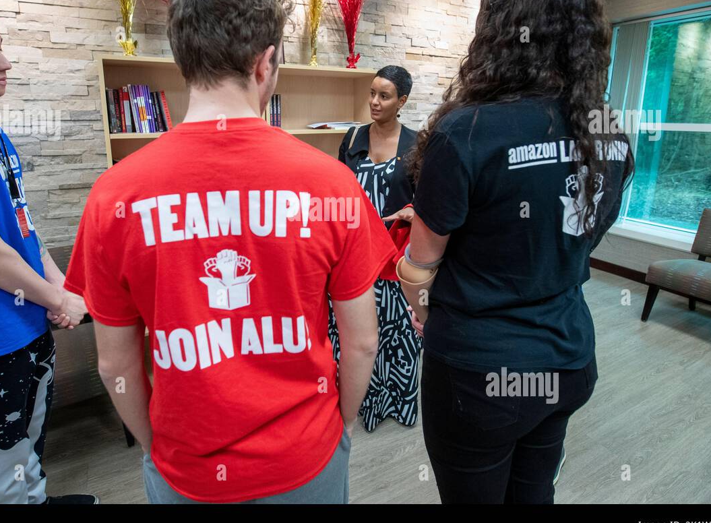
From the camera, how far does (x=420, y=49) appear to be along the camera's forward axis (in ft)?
12.2

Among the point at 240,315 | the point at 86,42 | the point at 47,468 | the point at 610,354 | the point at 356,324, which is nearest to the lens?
the point at 240,315

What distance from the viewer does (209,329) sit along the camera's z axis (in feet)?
2.35

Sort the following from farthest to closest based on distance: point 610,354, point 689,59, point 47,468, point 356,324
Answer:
1. point 689,59
2. point 610,354
3. point 47,468
4. point 356,324

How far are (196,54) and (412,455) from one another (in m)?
2.01

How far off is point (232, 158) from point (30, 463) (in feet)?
4.57

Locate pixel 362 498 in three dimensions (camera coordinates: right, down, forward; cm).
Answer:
(2, 97, 190)

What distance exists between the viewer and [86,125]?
2.48 meters

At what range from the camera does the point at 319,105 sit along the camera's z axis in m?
3.32

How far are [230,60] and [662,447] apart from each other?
263cm

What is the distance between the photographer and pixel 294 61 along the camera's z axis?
3.12 m

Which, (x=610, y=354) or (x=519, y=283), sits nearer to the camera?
(x=519, y=283)

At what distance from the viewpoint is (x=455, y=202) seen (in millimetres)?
889

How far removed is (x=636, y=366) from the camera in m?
3.06

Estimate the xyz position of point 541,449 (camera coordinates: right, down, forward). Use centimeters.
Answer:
(43, 44, 111)

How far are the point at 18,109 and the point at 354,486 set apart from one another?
8.41 ft

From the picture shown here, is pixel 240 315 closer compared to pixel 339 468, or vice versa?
pixel 240 315

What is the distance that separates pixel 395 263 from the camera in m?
1.12

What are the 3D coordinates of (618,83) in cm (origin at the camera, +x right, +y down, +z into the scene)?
(279, -190, 494)

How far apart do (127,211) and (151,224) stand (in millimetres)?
40

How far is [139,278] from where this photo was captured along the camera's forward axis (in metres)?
0.69

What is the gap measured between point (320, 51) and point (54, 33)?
66.8 inches

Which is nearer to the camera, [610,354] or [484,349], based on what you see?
[484,349]
